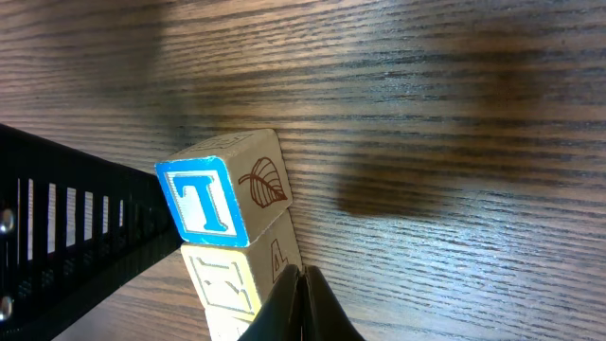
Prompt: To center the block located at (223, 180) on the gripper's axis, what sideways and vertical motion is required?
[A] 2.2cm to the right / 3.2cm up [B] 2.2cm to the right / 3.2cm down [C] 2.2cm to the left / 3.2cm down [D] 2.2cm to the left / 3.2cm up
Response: [D]

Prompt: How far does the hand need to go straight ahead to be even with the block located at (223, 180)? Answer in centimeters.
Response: 0.7cm

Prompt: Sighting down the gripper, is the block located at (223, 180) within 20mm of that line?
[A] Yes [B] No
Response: [B]

